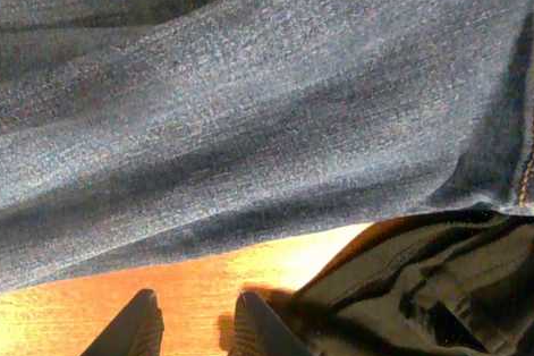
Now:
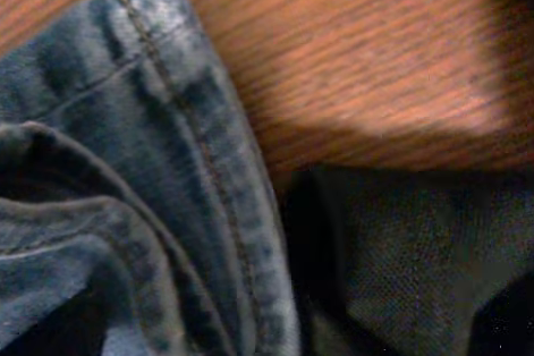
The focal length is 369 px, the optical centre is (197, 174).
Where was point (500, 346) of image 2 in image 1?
out of view
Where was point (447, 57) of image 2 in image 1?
out of view
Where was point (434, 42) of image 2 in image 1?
out of view
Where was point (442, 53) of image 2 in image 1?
out of view
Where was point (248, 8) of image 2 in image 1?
out of view
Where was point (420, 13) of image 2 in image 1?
out of view
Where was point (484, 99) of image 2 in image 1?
out of view
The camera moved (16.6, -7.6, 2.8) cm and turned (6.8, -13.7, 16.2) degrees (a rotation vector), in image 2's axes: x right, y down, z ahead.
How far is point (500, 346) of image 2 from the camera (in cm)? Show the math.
Same point in image 1: out of view, so can't triangulate
Estimated depth: about 8.4 cm
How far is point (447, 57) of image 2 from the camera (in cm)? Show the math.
Same point in image 1: out of view, so can't triangulate
Estimated depth: about 8.1 cm
